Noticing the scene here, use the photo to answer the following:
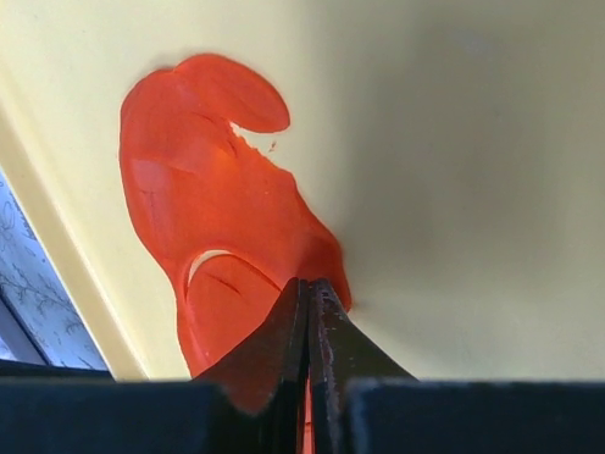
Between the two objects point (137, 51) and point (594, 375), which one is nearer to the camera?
point (594, 375)

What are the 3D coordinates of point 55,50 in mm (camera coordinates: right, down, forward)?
(-80, -57, 172)

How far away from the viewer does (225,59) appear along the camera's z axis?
0.13m

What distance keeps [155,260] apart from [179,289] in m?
0.01

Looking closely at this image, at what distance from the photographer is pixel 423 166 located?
4.49 inches

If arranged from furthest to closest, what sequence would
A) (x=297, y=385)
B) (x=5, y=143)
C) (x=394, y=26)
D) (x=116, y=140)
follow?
(x=5, y=143)
(x=116, y=140)
(x=394, y=26)
(x=297, y=385)

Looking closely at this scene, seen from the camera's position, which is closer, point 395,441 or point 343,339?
point 395,441

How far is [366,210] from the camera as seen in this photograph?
0.423ft

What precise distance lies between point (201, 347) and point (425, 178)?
0.12 meters

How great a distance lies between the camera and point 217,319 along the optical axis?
0.614 feet

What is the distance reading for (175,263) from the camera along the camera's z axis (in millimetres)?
185

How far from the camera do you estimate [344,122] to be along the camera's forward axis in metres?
0.12

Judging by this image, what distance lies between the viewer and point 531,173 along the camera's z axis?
101 millimetres

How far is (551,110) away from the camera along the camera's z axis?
9.4 cm

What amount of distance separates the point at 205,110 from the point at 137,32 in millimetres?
29

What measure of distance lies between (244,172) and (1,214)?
18.3 cm

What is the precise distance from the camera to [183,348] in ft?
0.70

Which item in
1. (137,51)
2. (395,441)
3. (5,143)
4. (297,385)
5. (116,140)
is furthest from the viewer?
(5,143)

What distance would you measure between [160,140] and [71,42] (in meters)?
0.04

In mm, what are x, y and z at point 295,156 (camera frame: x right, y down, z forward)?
(-2, -18, 134)

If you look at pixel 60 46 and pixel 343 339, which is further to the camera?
pixel 60 46

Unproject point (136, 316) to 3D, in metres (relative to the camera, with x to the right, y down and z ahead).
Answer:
(-0.071, 0.038, 0.226)
